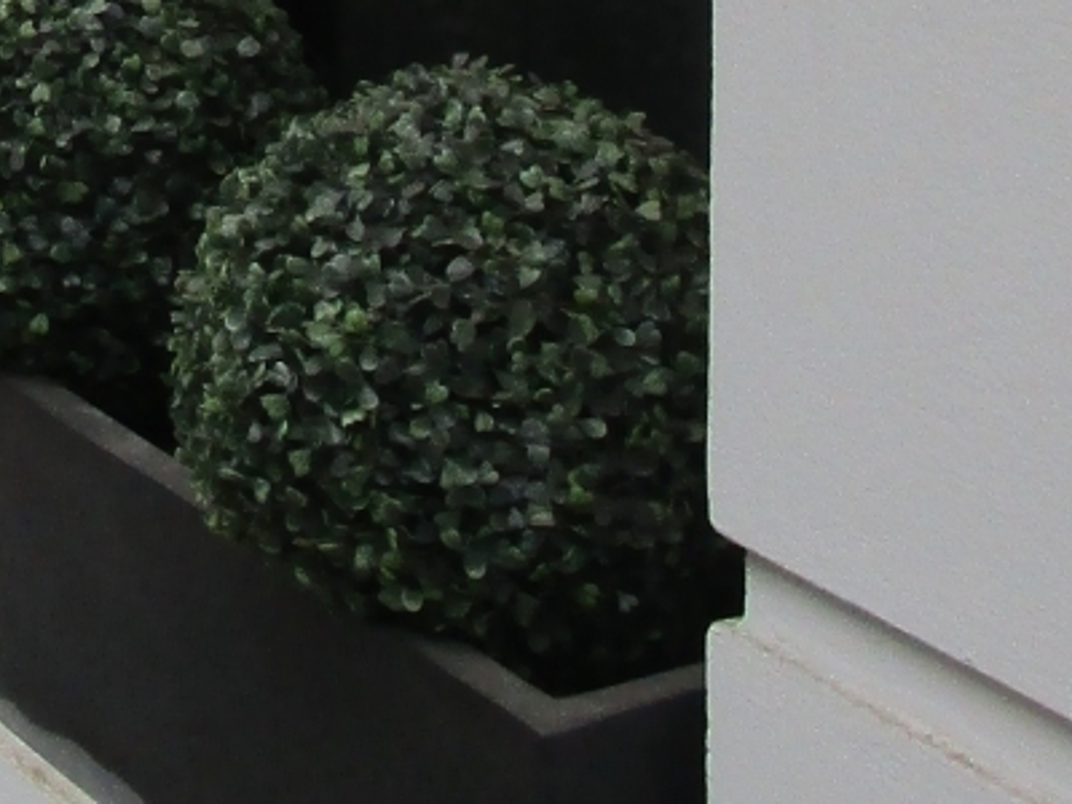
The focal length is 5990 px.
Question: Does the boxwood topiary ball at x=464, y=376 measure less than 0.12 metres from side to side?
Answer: no

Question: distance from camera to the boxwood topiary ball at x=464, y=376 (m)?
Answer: 2.87 metres

